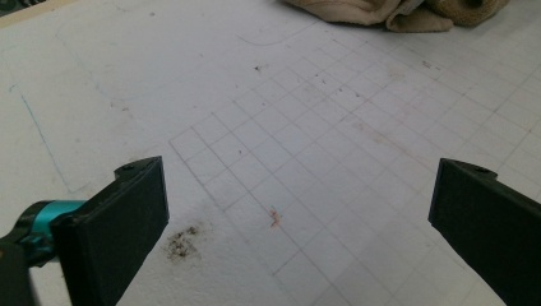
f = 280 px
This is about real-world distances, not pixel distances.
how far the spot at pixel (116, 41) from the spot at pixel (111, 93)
7.9 centimeters.

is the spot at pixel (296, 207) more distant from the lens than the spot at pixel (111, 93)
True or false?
False.

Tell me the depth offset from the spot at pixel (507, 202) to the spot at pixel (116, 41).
21.0 centimeters.

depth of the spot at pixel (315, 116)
21.1 centimeters.

